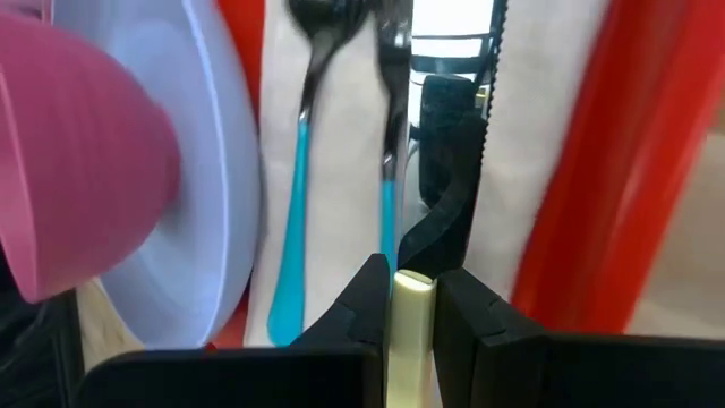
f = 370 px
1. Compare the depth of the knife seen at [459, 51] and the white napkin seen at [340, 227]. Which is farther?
white napkin
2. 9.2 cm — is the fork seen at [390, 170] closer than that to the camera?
No
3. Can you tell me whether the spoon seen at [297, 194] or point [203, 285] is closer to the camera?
spoon seen at [297, 194]
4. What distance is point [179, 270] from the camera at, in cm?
25.6
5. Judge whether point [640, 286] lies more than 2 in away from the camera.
Yes
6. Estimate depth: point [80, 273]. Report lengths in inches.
7.2
